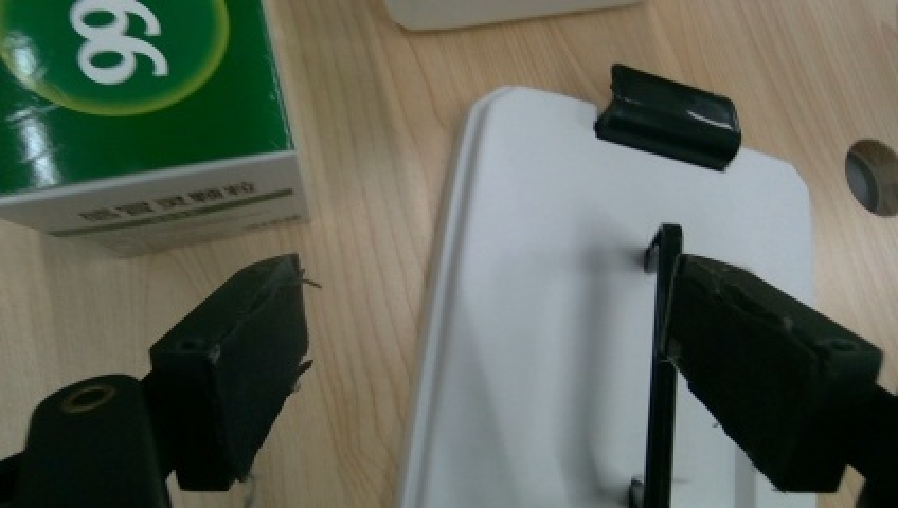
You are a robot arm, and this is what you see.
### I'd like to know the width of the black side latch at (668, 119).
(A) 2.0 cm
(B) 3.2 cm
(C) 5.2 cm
B

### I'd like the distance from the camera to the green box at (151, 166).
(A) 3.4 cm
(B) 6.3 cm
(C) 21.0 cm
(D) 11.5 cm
D

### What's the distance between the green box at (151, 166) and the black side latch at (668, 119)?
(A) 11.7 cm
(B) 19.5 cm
B

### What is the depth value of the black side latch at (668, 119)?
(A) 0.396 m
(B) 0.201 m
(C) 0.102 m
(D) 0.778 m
B

